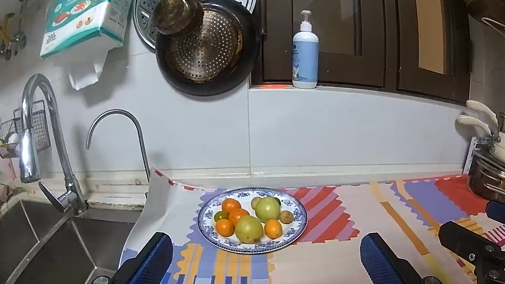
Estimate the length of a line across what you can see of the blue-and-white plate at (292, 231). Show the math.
Actual size: about 21.5 cm
Edges: (197, 220), (307, 220)
Apparent size = 307 - 197 = 110 px
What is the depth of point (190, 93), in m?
0.46
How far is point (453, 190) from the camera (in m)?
0.52
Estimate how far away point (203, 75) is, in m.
0.42
